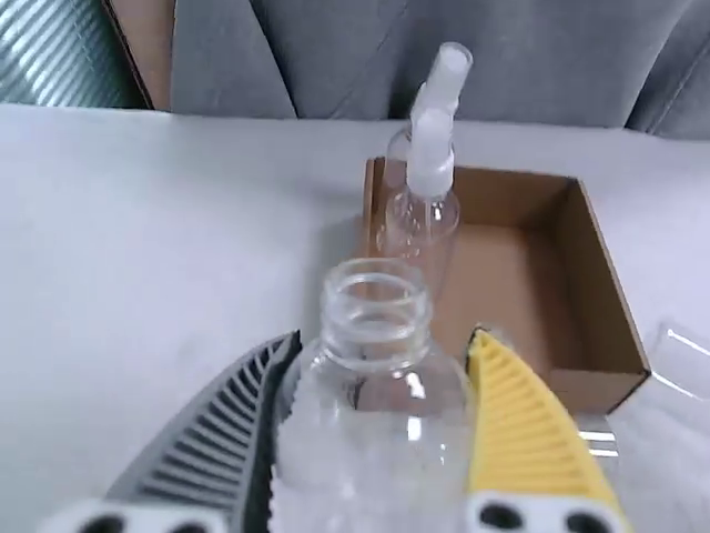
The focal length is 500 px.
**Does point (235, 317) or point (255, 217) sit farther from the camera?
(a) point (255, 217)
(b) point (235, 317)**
(a) point (255, 217)

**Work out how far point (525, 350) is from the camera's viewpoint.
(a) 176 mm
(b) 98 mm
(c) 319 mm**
(c) 319 mm

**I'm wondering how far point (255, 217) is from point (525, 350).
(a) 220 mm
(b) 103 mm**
(a) 220 mm

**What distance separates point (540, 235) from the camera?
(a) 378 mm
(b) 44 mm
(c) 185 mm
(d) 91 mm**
(a) 378 mm

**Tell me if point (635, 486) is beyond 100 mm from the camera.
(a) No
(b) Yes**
(b) Yes

